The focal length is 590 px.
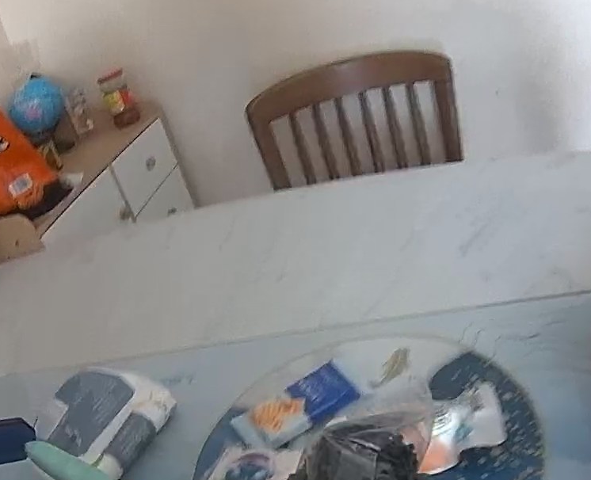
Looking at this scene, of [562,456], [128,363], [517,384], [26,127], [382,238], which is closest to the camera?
[562,456]

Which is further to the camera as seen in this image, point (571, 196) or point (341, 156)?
point (341, 156)

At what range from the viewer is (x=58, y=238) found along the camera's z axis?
96.7 cm

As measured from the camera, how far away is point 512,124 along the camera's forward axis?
4.324ft

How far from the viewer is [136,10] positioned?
1317 millimetres

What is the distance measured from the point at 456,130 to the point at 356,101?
23.4 centimetres

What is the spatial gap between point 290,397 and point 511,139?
43.69 inches

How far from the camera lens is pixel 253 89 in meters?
1.386

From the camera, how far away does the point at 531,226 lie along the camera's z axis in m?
0.555

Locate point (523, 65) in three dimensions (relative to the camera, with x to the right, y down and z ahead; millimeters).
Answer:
(504, -419, 1243)

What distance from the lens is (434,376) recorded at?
41.9 cm

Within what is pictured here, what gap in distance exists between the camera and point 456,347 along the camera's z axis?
1.438 feet

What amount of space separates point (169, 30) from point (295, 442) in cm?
117.8

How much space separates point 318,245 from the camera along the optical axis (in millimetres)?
638

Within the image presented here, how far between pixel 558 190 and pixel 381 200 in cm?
20.4

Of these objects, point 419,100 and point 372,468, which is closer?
point 372,468

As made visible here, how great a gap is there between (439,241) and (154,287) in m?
0.327

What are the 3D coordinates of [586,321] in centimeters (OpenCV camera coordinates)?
(22.8, 5.9, 41.9)

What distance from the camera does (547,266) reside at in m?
0.494

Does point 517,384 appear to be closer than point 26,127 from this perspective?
Yes

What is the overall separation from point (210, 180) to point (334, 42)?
47.9cm

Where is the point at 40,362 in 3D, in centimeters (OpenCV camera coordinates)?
(-29.2, 12.6, 61.3)

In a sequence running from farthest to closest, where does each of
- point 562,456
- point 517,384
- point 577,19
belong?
1. point 577,19
2. point 517,384
3. point 562,456
